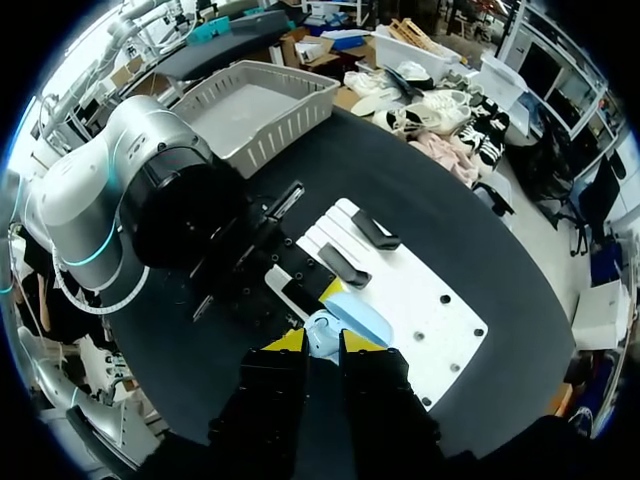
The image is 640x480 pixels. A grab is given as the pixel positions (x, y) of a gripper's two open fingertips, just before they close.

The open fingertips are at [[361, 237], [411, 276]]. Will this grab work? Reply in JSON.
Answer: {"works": false, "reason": "slips"}

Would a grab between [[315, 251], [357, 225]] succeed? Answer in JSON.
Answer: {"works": false, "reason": "finger_hits_object"}

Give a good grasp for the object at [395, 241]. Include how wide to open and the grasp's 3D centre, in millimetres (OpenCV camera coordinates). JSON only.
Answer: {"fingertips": [[362, 247], [383, 224]], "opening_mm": 43, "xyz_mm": [63, -20, 268]}

